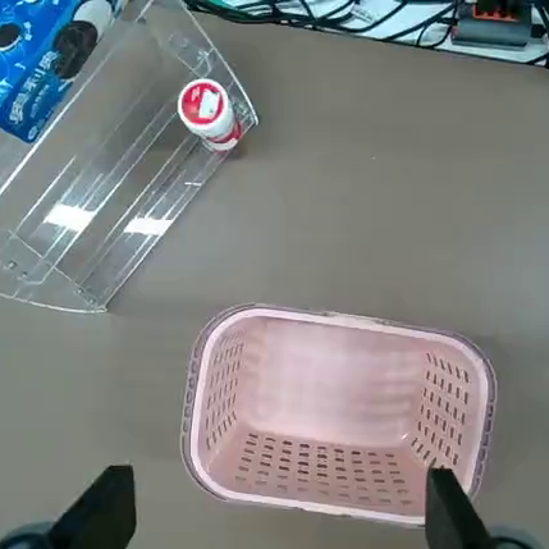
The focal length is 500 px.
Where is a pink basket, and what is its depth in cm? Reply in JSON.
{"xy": [341, 411], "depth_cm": 65.7}
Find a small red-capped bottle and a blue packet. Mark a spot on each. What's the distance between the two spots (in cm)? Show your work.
Small red-capped bottle: pixel (206, 114), depth ≈ 52.0 cm
Blue packet: pixel (19, 71), depth ≈ 38.0 cm
Difference in the image plane ≈ 11.8 cm
Depth difference = 52.0 - 38.0 = 14.0 cm
Total distance = √(difference in the image plane² + depth difference²) = √(11.8² + 14.0²) = 18.3 cm
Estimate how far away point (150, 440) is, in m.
0.664
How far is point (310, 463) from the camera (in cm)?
59.0
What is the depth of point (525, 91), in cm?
63.8
